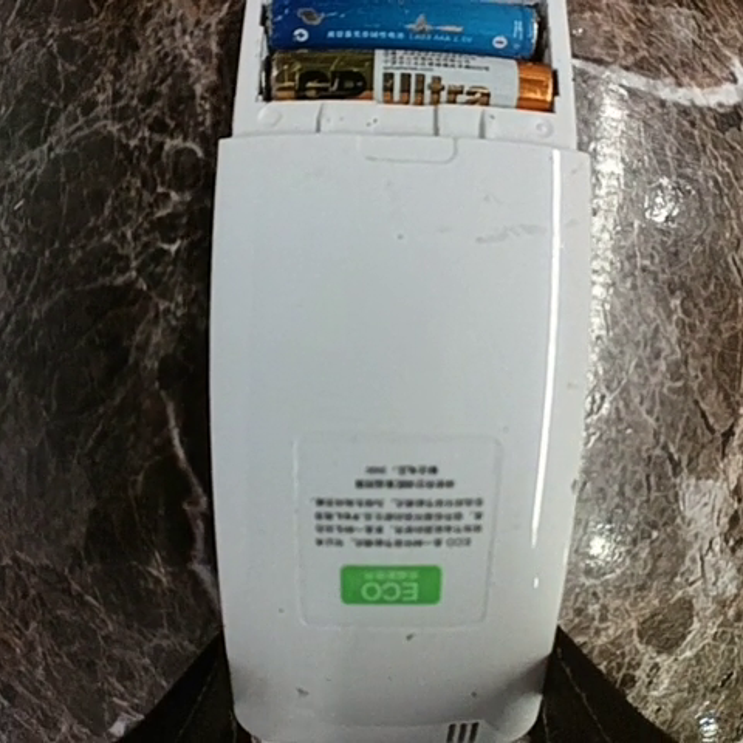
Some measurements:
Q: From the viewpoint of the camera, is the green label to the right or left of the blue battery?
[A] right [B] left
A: B
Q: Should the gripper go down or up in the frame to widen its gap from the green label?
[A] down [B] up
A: A
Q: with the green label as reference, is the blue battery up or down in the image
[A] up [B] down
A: A
